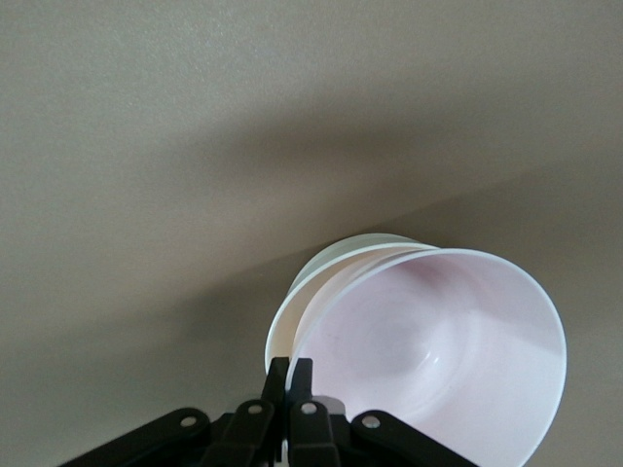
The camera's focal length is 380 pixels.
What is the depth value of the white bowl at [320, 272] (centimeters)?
20.2 centimeters or so.

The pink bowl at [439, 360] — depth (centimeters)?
Somewhere near 21.7 centimeters.

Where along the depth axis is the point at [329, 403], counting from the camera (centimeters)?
The camera is 14.1 centimeters from the point at [329, 403].

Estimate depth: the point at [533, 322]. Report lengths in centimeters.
I'd estimate 16.8 centimeters.

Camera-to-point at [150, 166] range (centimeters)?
I'd say 18.9 centimeters.

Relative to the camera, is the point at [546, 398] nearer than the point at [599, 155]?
Yes.

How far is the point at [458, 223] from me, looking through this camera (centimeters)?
21.7 centimeters from the camera.

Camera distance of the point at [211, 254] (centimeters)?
Close to 20.9 centimeters.

